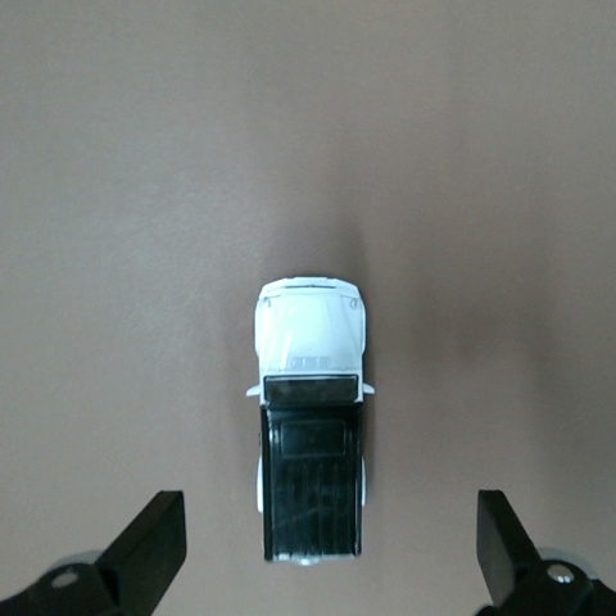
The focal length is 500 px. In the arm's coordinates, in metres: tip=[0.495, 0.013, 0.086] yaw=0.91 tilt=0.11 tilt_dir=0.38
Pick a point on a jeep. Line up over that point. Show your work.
Jeep: pixel (311, 385)
Going straight down, the gripper lands at: (327, 444)
Gap right in the image ≈ -0.007 m
Gap up in the image ≈ 0.024 m
Image right, in the arm's axes = (cos(yaw), sin(yaw)) = (cos(0.91), sin(0.91)) = (0.614, 0.790)
Image up, in the arm's axes = (-sin(yaw), cos(yaw)) = (-0.790, 0.614)
Move = gap right * image right + gap up * image up = -0.007 * (0.614, 0.790) + 0.024 * (-0.790, 0.614) = (-0.023, 0.009) m
Goal = tip + move = (0.495, 0.013) + (-0.023, 0.009) = (0.472, 0.022) m
Length of the move = sqrt((-0.023)^2 + 0.009^2) = 0.025 m
Lined up already (within 0.02 m)? 0.025 >= 0.02, so no
